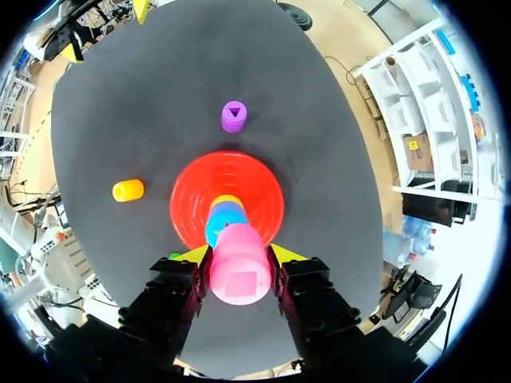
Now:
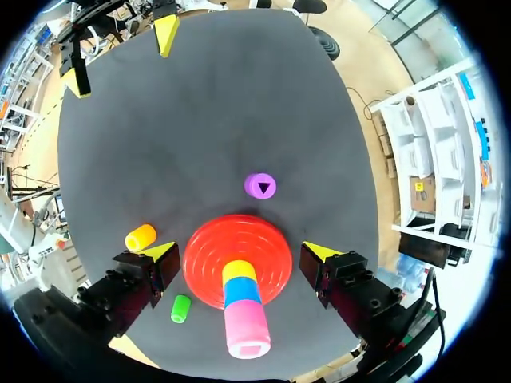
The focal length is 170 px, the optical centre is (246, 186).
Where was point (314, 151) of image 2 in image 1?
[285, 88]
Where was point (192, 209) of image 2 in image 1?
[174, 154]
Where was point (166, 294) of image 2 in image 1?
[159, 256]
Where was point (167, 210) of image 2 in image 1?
[151, 160]
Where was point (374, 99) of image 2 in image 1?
[355, 65]
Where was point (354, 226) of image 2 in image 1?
[344, 158]
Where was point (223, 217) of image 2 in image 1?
[205, 155]
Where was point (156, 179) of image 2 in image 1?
[141, 135]
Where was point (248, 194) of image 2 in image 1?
[226, 130]
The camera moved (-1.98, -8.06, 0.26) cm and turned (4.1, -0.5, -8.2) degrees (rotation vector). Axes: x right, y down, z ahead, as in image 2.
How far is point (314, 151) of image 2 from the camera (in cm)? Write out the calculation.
In image 1: (285, 88)
Lens distortion: too large to triangulate
Estimated depth ≈ 25.5 cm
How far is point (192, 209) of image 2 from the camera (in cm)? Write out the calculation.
In image 1: (174, 154)
Lens distortion: too large to triangulate
Estimated depth ≈ 24.1 cm
